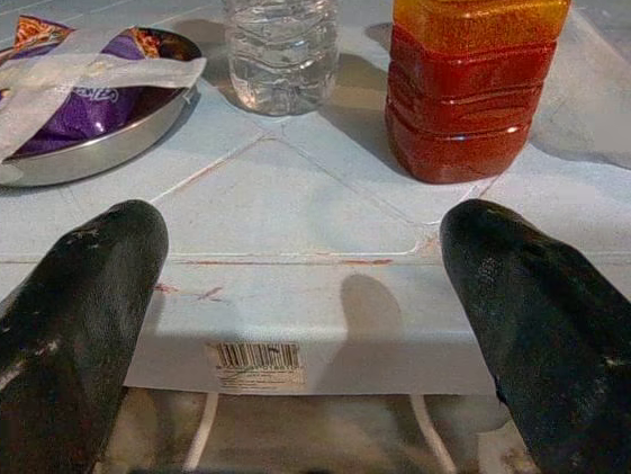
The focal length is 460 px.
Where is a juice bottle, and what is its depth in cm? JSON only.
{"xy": [485, 59], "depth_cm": 16.1}
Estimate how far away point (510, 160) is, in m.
0.191
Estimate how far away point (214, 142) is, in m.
0.240
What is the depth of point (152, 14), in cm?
44.1
